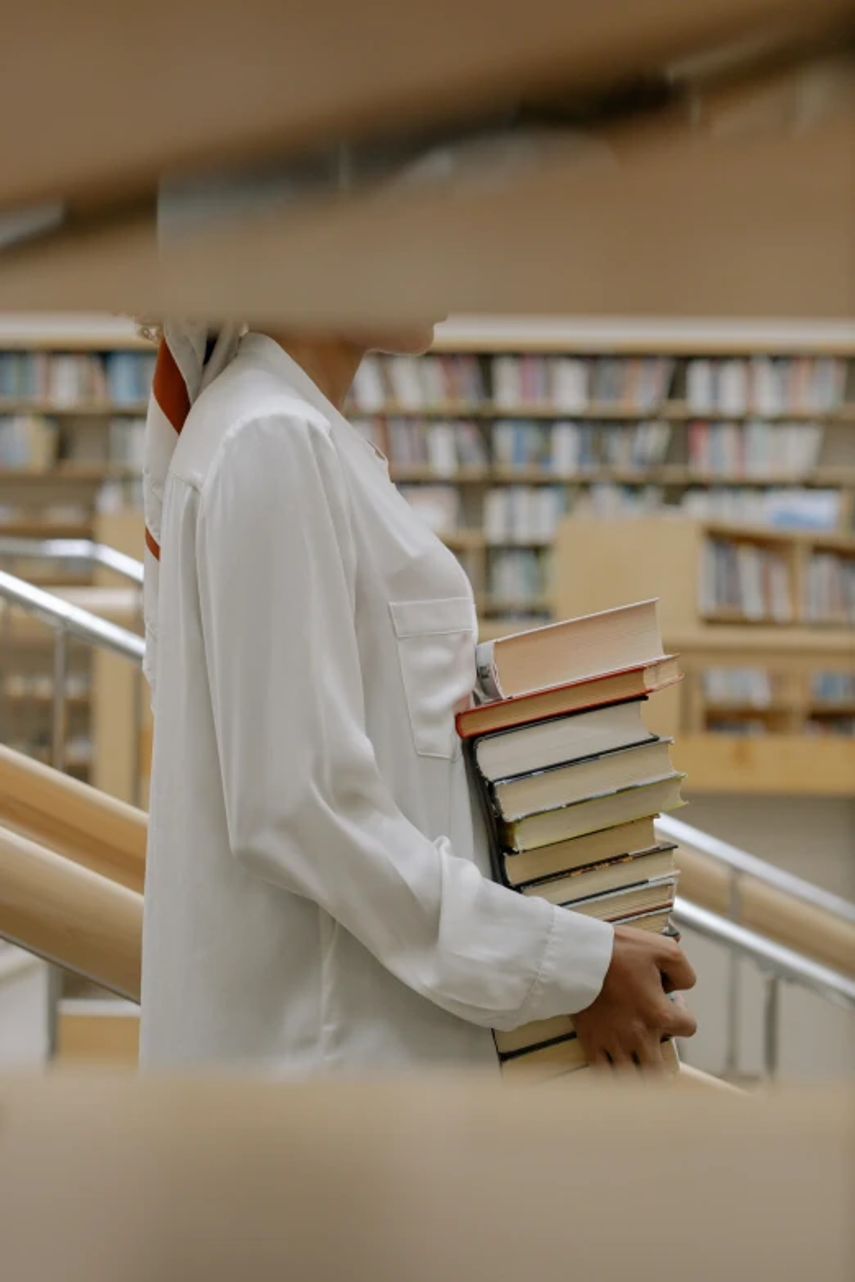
depth from camera for the shirt cuff
[a] 1.3 m
[b] 0.6 m
Answer: a
farther from camera: the headscarf or the long sleeve?
[a] the headscarf
[b] the long sleeve
Answer: a
